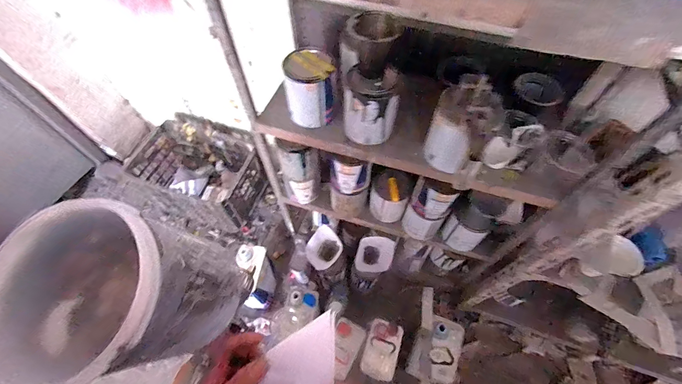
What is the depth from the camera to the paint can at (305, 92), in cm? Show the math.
Edges: (308, 47), (308, 128)
Real size across the line of sight ≈ 17.5 cm
Apparent size = 128 - 47 = 81 px
Focal length ≈ 310 px
Depth = focal length · real size / apparent size = 310 · 17.5 / 81 = 67.0 cm
